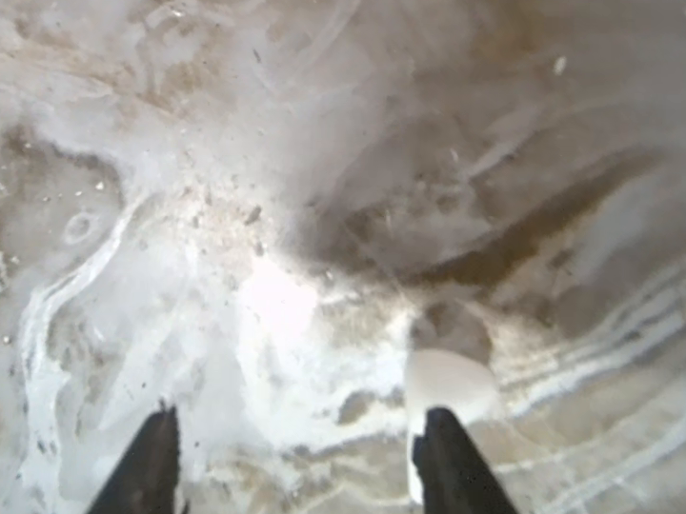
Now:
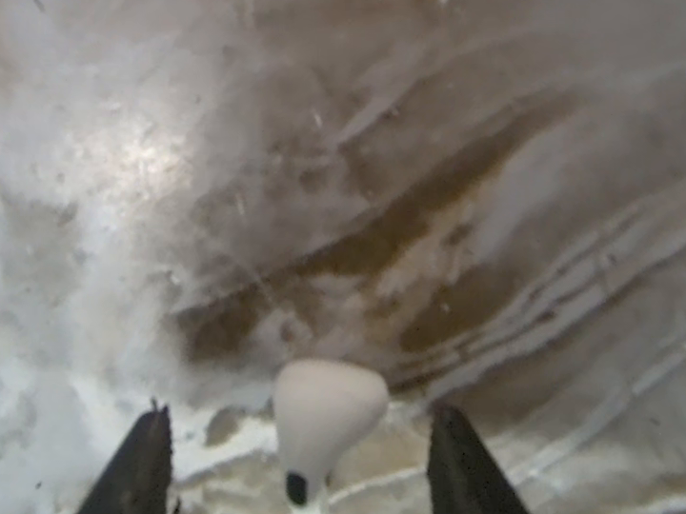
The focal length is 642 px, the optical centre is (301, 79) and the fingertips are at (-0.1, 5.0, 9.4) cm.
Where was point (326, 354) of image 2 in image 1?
[446, 352]
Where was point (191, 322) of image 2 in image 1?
[338, 312]
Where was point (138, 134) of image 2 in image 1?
[316, 157]
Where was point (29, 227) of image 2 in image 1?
[222, 224]
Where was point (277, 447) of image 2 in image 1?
[398, 431]
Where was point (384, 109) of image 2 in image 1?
[507, 152]
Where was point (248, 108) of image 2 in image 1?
[401, 143]
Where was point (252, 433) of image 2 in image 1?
[378, 416]
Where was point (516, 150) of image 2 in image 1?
[611, 193]
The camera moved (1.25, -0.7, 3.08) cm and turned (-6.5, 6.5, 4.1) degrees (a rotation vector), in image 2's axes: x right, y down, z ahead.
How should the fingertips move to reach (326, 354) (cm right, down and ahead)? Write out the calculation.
Same point in image 1: (446, 352)
Lens distortion: small
Without the rotation = (446, 352) rotated by (6.5, -6.5, -4.1) degrees = (382, 257)
Shift in y = 257 - 354 = -97 px
Pixels from centre = 257 - 79 = 178 px
Depth = (focal length * move down - pixels from centre * move ahead) / shift = (642 * (-0.7) - 178 * 3.08) / (-97) = (-449.4 - 548.24) / (-97) = -997.64 / (-97) = 10.3 cm
Right of the camera ~ 0.4 cm
Down from the camera ~ 4.1 cm
Offset = (right, down, depth) - fingertips = (0.4, 4.1, 10.3) - (-0.1, 5.0, 9.4) = (0.5, -0.9, 0.9) cm
Between the fingers? maybe
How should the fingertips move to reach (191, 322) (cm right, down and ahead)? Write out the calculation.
Same point in image 1: (338, 312)
Lens distortion: small
Without the rotation = (338, 312) rotated by (6.5, -6.5, -4.1) degrees = (279, 232)
Shift in y = 232 - 322 = -90 px
Pixels from centre = 232 - 79 = 153 px
Depth = (focal length * move down - pixels from centre * move ahead) / shift = (642 * (-0.7) - 153 * 3.08) / (-90) = (-449.4 - 471.24) / (-90) = -920.64 / (-90) = 10.2 cm
Right of the camera ~ -1.8 cm
Down from the camera ~ 3.6 cm
Offset = (right, down, depth) - fingertips = (-1.8, 3.6, 10.2) - (-0.1, 5.0, 9.4) = (-1.7, -1.4, 0.8) cm
Between the fingers? maybe
